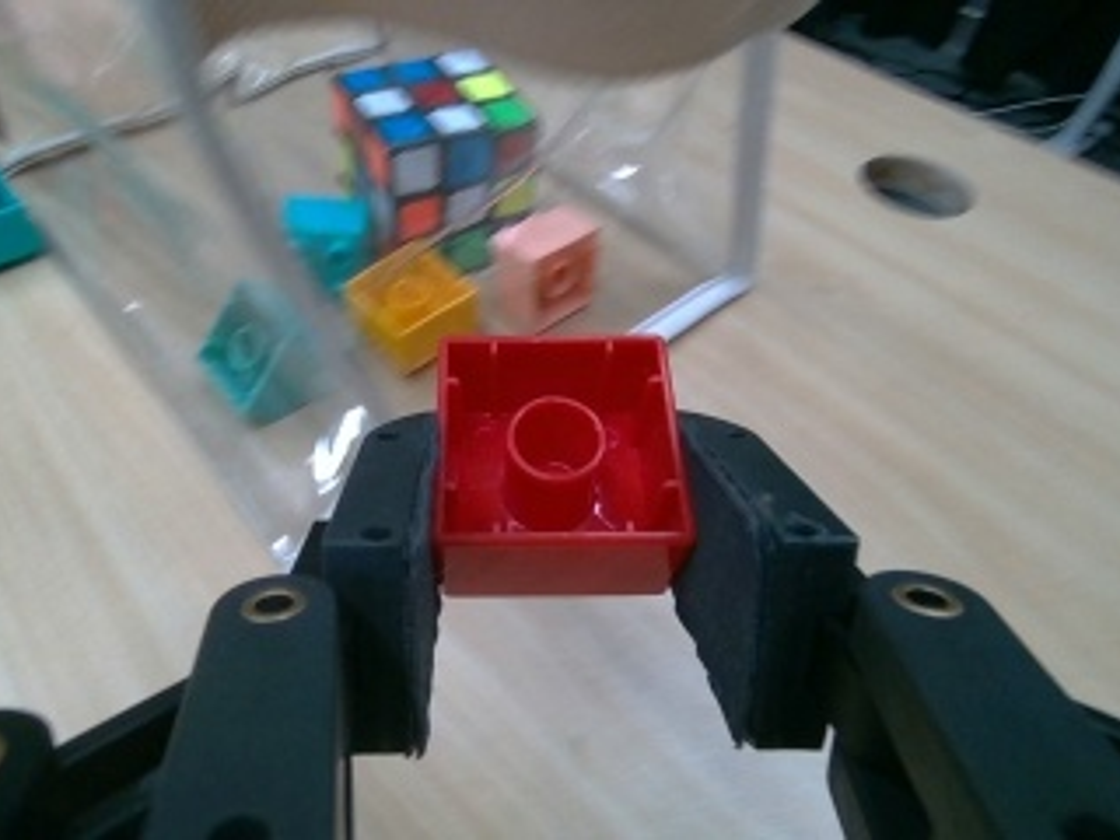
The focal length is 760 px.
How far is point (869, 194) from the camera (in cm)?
34.1
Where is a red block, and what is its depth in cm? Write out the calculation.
Location: (561, 519)
Edge pixels: (563, 341), (563, 593)
Apparent size = 593 − 341 = 252 px
Real size ≈ 3.2 cm
Depth = focal length × real size / apparent size = 760 × 3.2 / 252 = 9.7 cm
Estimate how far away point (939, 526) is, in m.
0.228
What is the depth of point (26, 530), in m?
0.211
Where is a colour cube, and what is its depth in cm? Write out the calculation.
Location: (435, 117)
Edge pixels: (425, 60), (463, 267)
Apparent size = √((463 − 425)² + (267 − 60)²) = 210 px
Real size ≈ 7.4 cm
Depth = focal length × real size / apparent size = 760 × 7.4 / 210 = 26.8 cm
